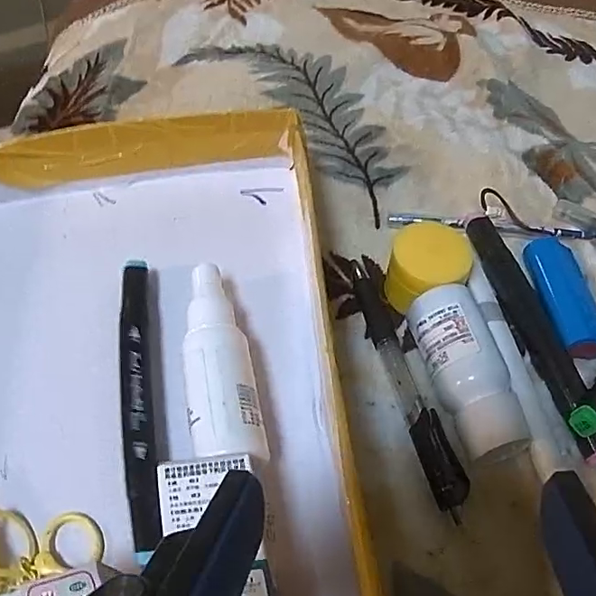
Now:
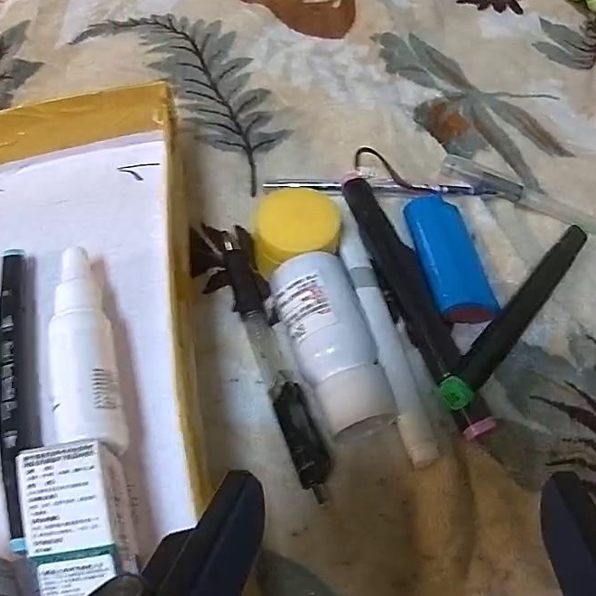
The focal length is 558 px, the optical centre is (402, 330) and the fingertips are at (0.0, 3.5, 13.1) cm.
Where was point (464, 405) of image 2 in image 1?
[592, 434]
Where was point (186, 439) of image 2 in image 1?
[340, 458]
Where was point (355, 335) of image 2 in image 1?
[492, 365]
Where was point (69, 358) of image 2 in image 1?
[211, 373]
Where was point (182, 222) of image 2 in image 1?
[317, 248]
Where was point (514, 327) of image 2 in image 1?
out of view
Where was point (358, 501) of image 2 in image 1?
[491, 523]
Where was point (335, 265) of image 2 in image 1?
[469, 299]
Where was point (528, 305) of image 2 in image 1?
out of view
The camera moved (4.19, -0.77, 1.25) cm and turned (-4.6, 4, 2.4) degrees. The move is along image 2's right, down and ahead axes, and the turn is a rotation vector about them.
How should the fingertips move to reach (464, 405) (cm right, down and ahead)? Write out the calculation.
In image 1: (592, 434)
Lens distortion: too large to triangulate
Depth ≈ 22.7 cm
Right of the camera = (x - centre x) · depth / focal length = (464 - 402) · 22.7 / 558 = 2.5 cm
Down from the camera = (y - centre y) · depth / focal length = (405 - 330) · 22.7 / 558 = 3.1 cm
From the fingertips = (right, down, depth) - fingertips = (2.5, 3.1, 22.7) - (0.0, 3.5, 13.1) = (2.5, -0.4, 9.6) cm
If I closed now, would that point be between the fingertips? no
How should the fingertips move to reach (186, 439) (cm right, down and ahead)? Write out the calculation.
In image 1: (340, 458)
Lens distortion: too large to triangulate
Depth ≈ 17.5 cm
Right of the camera ≈ -7.3 cm
Down from the camera ≈ 3.6 cm
From the fingertips = (right, down, depth) - fingertips = (-7.3, 3.6, 17.5) - (0.0, 3.5, 13.1) = (-7.3, 0.1, 4.4) cm
If I closed now, would that point be between the fingertips? no
